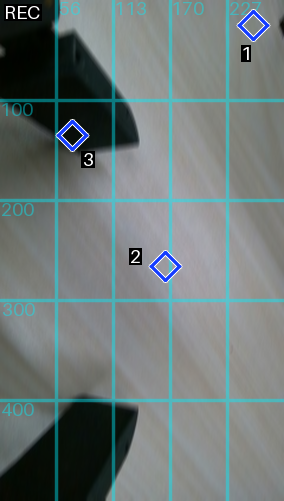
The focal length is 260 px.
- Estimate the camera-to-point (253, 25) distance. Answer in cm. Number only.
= 19.9
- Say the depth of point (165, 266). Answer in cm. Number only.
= 16.4
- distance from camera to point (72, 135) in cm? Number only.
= 9.1
